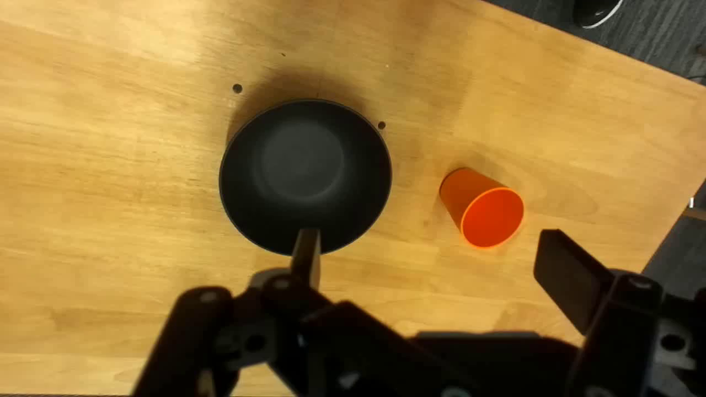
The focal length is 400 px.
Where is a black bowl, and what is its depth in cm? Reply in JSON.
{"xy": [303, 166], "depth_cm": 46.5}
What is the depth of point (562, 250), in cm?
14.1
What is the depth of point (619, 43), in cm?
126.4
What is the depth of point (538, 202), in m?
0.56
